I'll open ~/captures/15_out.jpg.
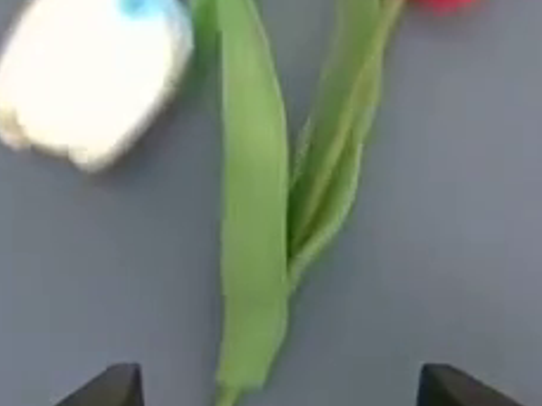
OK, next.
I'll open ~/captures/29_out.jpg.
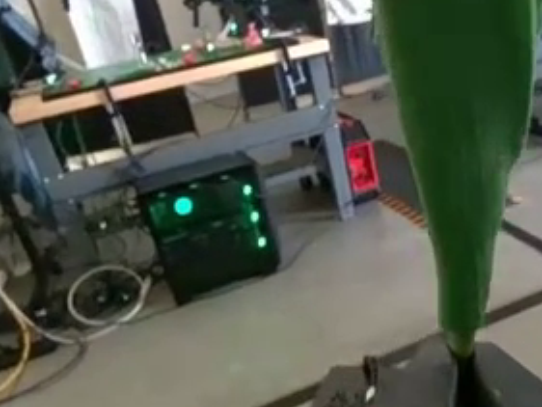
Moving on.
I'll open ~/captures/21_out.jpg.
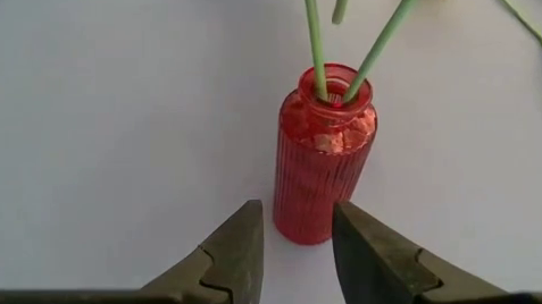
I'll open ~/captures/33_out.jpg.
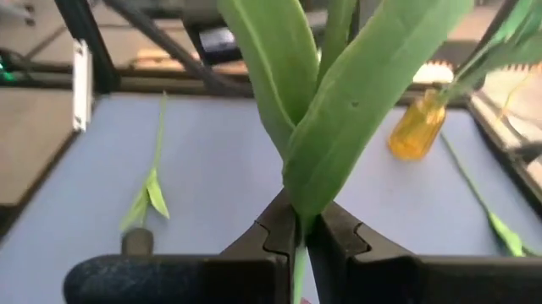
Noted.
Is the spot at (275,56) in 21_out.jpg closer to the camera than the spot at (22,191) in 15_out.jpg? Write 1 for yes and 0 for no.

0

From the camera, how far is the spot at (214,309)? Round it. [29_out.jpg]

Roughly 246 centimetres

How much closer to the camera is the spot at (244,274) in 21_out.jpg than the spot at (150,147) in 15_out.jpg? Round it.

13 centimetres

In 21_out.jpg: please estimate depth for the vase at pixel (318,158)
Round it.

Roughly 18 centimetres

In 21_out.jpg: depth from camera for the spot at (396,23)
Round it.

Roughly 14 centimetres

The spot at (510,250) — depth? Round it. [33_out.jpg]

Roughly 34 centimetres

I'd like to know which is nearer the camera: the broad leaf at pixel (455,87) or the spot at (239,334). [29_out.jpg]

The broad leaf at pixel (455,87)

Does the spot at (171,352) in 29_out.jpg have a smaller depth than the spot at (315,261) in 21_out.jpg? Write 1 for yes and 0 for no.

0

